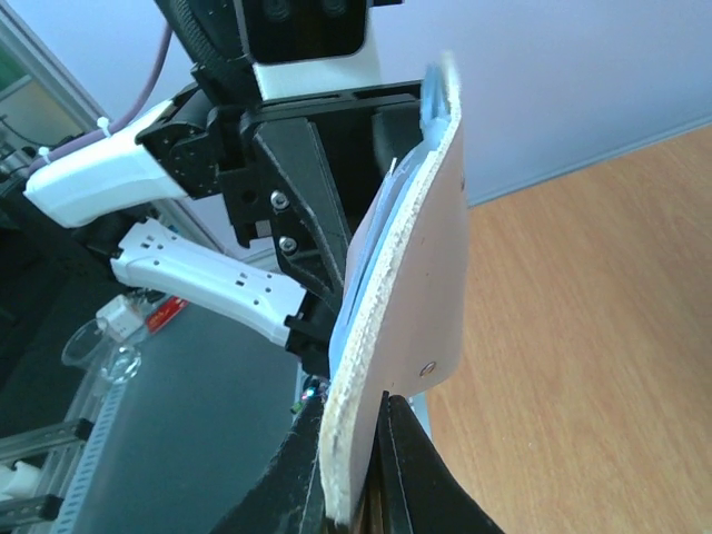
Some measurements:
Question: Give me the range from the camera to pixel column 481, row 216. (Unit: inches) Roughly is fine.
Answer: Approximately 26 in

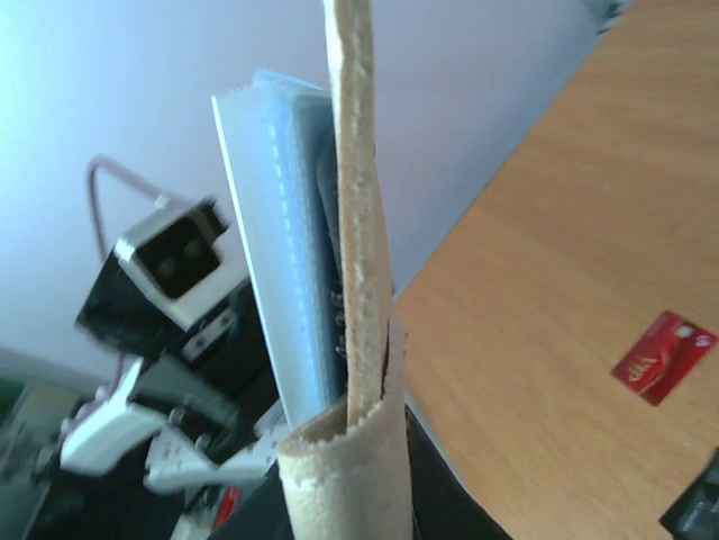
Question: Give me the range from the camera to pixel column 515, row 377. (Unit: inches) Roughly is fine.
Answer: Approximately 21 in

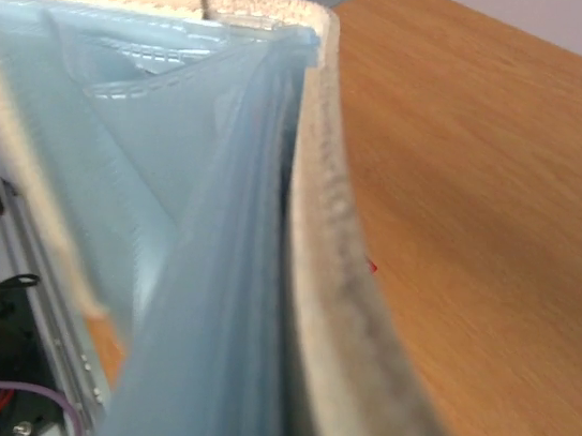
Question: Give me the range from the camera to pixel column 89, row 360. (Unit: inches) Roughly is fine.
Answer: Approximately 18 in

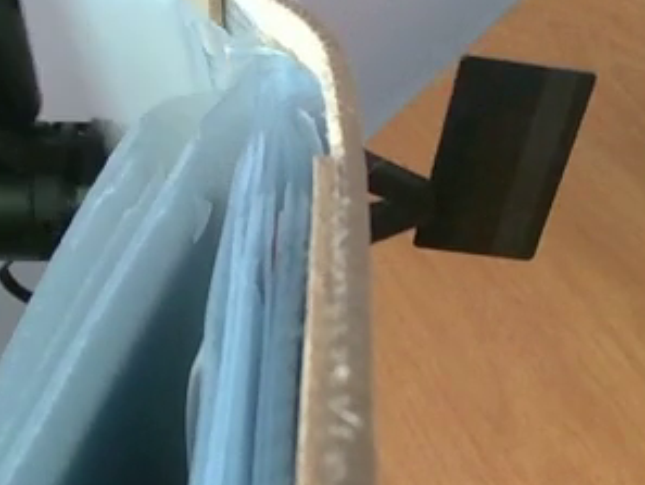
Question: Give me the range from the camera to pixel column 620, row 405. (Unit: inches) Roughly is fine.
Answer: Approximately 18 in

